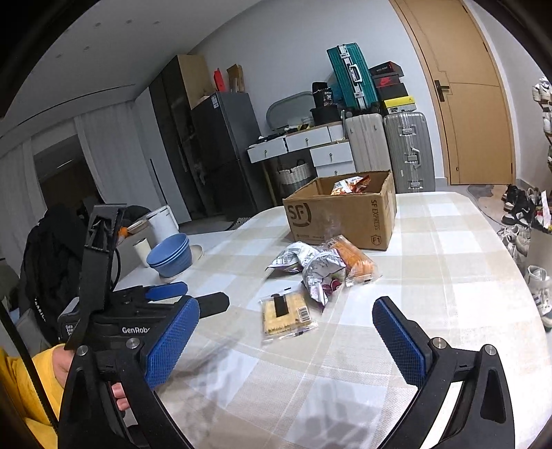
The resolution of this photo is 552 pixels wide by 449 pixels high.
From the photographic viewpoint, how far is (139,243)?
87.6cm

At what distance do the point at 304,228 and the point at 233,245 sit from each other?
237 mm

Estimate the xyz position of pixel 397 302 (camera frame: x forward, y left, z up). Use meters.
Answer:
(0.250, -0.152, -0.087)

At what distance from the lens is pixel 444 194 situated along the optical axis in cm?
50.7

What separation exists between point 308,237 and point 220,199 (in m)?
2.36

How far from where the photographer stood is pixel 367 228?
0.37m

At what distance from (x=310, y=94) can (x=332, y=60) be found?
51.4 centimetres

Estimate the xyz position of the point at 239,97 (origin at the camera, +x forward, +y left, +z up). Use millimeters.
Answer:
(2065, 544, 1673)

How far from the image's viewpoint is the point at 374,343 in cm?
20.9

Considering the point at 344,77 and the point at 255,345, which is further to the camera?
the point at 344,77

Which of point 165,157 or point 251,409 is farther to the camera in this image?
point 165,157

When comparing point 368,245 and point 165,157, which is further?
point 165,157

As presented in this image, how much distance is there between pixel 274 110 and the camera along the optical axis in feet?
7.08

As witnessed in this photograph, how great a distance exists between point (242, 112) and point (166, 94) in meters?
1.38

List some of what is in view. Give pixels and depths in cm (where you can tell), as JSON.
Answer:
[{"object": "orange pack", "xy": [357, 261], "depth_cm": 30.8}, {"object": "red snack bag", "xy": [348, 185], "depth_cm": 42.1}, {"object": "clear cracker pack", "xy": [285, 313]}, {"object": "open cardboard SF box", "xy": [342, 218], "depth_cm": 38.9}]

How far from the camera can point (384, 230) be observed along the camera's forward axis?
350 mm

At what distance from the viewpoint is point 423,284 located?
0.26 m

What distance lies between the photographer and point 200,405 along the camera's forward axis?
180mm
